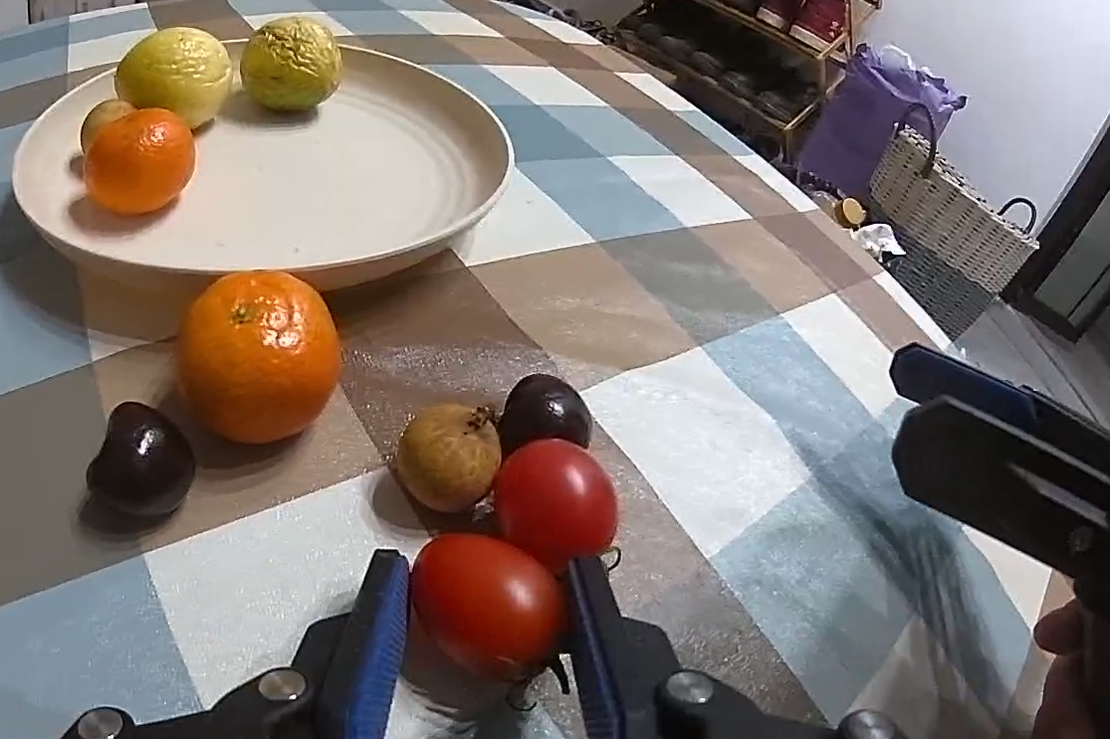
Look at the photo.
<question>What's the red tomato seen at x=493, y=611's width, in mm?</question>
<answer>Somewhere near 33 millimetres.</answer>
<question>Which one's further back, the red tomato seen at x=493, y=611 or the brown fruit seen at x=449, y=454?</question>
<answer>Farther: the brown fruit</answer>
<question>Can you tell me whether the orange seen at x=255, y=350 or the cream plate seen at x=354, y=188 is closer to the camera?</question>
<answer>Pretty sure it's the orange.</answer>
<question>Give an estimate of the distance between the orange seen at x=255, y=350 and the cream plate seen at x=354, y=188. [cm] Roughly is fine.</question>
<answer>~12 centimetres</answer>
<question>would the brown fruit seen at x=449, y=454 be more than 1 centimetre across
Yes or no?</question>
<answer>Yes</answer>
